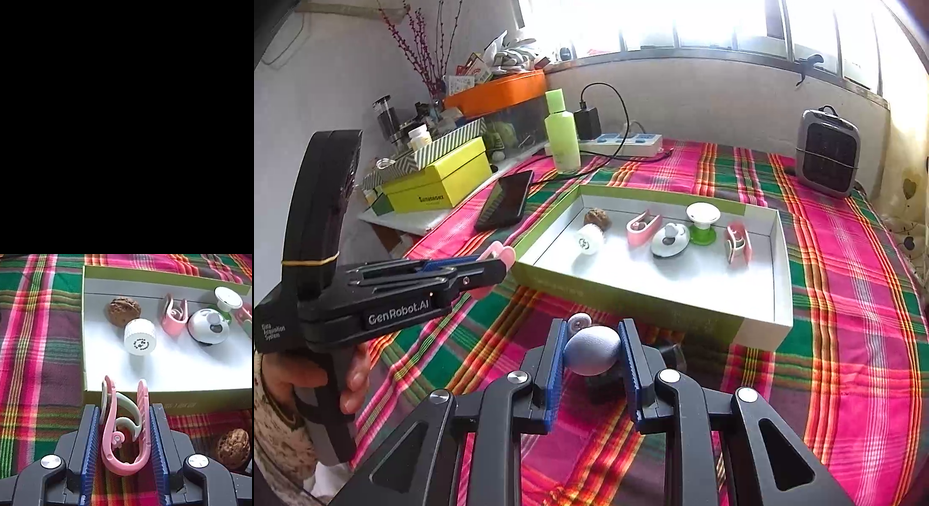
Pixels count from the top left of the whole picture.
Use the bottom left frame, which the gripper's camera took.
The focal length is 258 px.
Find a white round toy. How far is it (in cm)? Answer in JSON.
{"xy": [207, 326], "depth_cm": 24.2}
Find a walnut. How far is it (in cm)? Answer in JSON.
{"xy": [123, 312], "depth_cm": 22.9}
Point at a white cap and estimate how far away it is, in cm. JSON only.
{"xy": [139, 341], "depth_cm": 21.0}
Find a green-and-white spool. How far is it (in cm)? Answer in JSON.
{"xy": [228, 300], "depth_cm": 25.4}
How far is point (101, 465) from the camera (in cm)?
15.6
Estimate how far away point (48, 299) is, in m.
0.25
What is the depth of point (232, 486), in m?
0.06
